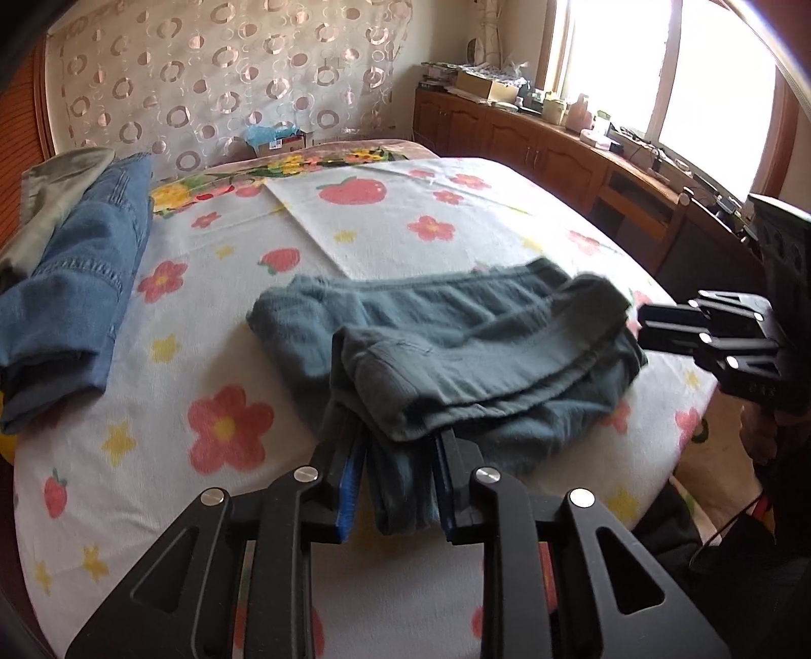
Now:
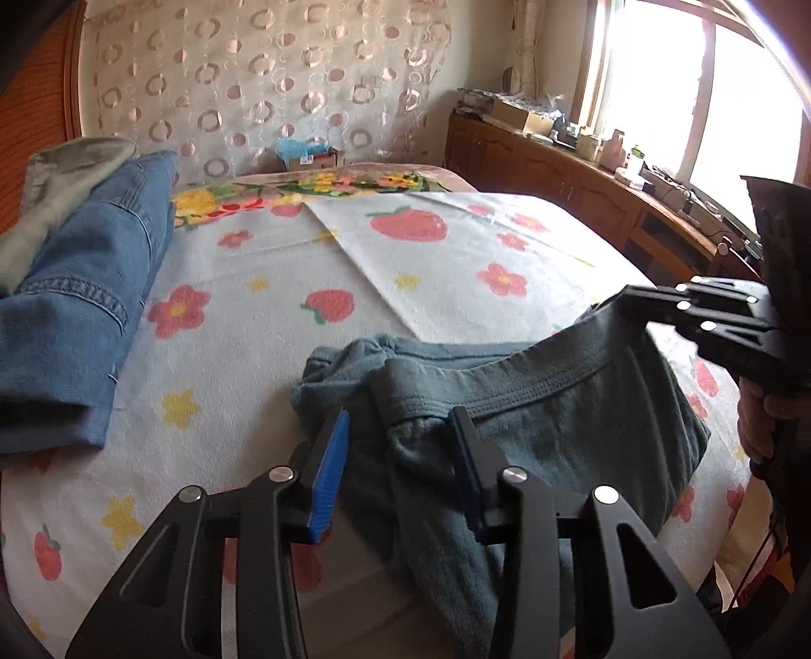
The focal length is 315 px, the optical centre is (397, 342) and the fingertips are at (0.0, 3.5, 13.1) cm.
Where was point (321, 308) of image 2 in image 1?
[273, 263]
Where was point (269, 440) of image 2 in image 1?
[235, 358]
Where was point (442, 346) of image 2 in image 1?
[368, 283]
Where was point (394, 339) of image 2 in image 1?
[328, 280]
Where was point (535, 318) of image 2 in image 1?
[456, 256]
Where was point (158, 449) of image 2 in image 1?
[149, 380]
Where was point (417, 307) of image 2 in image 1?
[351, 255]
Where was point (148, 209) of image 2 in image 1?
[132, 202]
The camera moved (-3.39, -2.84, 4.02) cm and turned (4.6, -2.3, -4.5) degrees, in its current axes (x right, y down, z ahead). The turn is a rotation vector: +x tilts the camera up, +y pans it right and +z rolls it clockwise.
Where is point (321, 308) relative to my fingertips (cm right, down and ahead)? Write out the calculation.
In image 1: (273, 263)
Lens distortion: too large to triangulate
Depth ≈ 19.1 cm
Right of the camera = (x − centre x) × depth / focal length = (321 − 397) × 19.1 / 315 = -4.6 cm
Down from the camera = (y − centre y) × depth / focal length = (308 − 342) × 19.1 / 315 = -2.1 cm
Offset = (right, down, depth) − fingertips = (-4.6, -2.1, 19.1) − (0.0, 3.5, 13.1) = (-4.6, -5.6, 6.0) cm
Between the fingers? no
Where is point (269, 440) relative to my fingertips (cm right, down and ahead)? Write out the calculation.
In image 1: (235, 358)
Lens distortion: too large to triangulate
Depth ≈ 12.9 cm
Right of the camera ≈ -5.8 cm
Down from the camera ≈ 4.4 cm
Offset = (right, down, depth) − fingertips = (-5.8, 4.4, 12.9) − (0.0, 3.5, 13.1) = (-5.8, 0.9, -0.2) cm
Between the fingers? no
